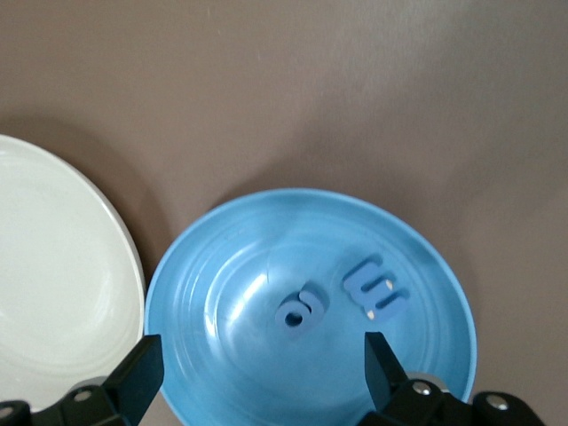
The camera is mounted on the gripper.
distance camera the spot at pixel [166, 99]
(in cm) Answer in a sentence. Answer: By my estimate, the spot at pixel [166, 99] is 21.2 cm from the camera.
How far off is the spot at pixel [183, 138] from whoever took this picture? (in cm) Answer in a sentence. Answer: In this image, the depth of the spot at pixel [183, 138] is roughly 21.6 cm.
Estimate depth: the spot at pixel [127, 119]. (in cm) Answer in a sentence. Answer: Looking through the camera, the spot at pixel [127, 119] is about 21.9 cm away.
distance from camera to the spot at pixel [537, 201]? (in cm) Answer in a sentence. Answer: The range from the camera to the spot at pixel [537, 201] is 19.2 cm.
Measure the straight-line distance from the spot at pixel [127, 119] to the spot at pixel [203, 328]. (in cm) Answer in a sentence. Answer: The estimated distance from the spot at pixel [203, 328] to the spot at pixel [127, 119] is 14.8 cm.
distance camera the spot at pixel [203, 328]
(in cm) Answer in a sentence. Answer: The estimated depth of the spot at pixel [203, 328] from the camera is 23.7 cm.
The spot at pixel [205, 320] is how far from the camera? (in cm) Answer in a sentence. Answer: The estimated depth of the spot at pixel [205, 320] from the camera is 23.6 cm.
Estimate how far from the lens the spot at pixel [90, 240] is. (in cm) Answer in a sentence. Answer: The spot at pixel [90, 240] lies at roughly 24.0 cm from the camera.
